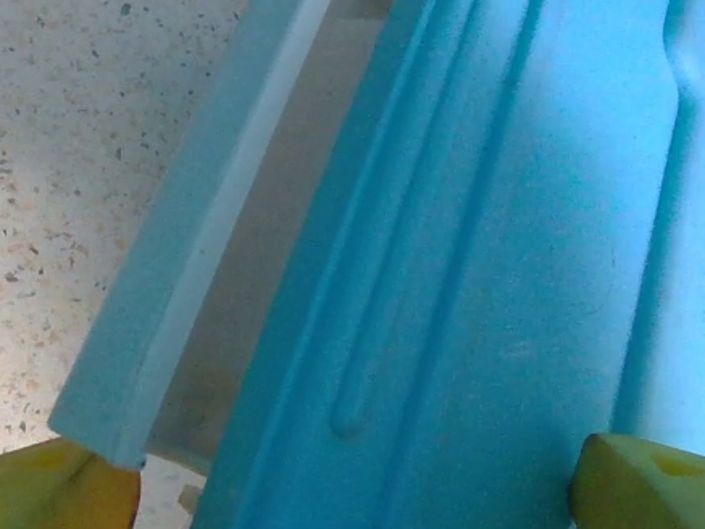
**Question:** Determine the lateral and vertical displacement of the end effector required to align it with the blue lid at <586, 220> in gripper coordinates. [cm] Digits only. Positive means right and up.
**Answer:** 3.6, 3.0

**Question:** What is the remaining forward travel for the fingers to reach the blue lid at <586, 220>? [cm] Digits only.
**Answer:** 2.2

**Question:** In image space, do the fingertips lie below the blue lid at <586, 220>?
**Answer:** yes

